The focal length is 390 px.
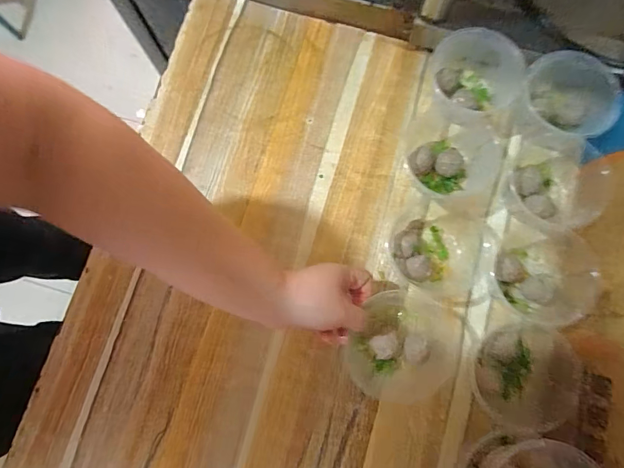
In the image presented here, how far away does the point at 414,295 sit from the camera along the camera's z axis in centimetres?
45.0

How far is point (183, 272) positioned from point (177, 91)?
301 mm

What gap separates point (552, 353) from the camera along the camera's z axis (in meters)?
0.426

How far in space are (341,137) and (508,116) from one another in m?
0.207

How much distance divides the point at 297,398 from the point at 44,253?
25.86 inches

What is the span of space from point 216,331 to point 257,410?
0.102m

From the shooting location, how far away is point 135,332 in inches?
17.92

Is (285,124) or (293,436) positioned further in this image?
(285,124)

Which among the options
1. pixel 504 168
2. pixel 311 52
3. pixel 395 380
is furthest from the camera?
pixel 311 52

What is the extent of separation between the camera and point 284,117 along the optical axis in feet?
1.672

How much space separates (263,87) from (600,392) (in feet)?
1.670

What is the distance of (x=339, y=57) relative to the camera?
20.38 inches

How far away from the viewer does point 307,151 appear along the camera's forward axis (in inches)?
19.65

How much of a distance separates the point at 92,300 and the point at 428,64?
0.513 metres

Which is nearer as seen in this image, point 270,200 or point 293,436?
point 293,436

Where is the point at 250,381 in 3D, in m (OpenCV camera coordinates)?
(-0.070, 0.170, 0.444)

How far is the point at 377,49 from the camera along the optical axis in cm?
51.7

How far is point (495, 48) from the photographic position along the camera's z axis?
0.458 metres

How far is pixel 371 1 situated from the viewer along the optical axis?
486 mm

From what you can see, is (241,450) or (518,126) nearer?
(241,450)

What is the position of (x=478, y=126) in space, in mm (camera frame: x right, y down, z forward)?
(208, -134, 480)

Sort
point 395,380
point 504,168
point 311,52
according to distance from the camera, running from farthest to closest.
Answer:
point 311,52 > point 504,168 > point 395,380

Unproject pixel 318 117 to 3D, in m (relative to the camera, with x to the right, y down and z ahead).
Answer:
(0.009, -0.152, 0.507)
